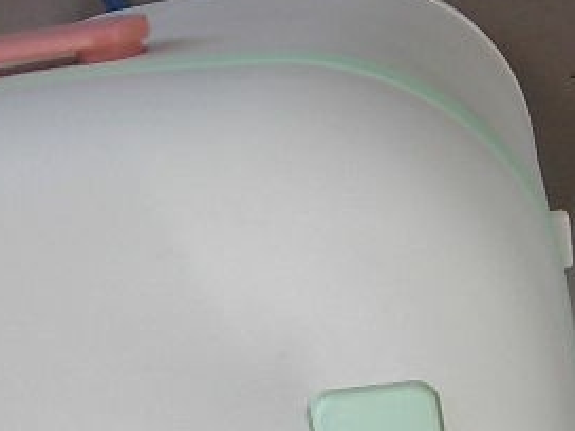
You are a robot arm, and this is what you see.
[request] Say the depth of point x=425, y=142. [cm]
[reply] 18.5 centimeters
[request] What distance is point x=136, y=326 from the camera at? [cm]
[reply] 19.1 centimeters
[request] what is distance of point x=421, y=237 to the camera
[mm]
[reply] 180 millimeters
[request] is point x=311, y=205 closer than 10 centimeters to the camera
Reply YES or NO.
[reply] NO
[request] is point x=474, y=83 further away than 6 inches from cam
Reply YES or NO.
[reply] YES
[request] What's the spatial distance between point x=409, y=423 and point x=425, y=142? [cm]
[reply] 5.4 centimeters
